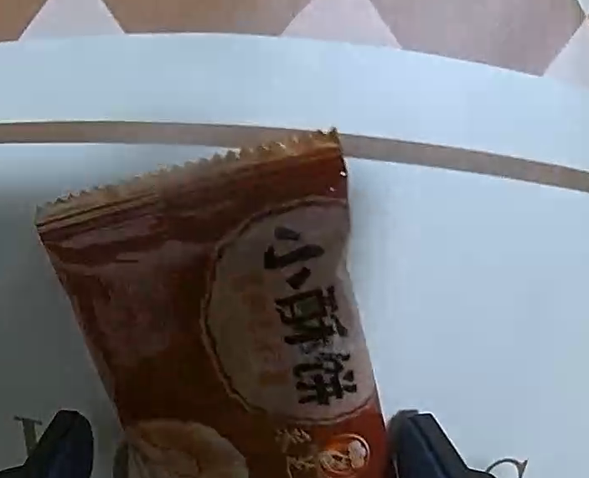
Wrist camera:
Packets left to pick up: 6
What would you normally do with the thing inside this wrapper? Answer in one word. Eat
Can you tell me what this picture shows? A shiny reddish-brown snack packet with Chinese characters on it sits between two dark gripper fingertips, over a white surface with a brown line and a patterned border.
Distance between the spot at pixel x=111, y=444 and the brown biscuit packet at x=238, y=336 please roughly 3.9cm
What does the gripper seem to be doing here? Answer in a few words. Picking up a snack packet
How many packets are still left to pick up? There are 6 packets left to pick up.
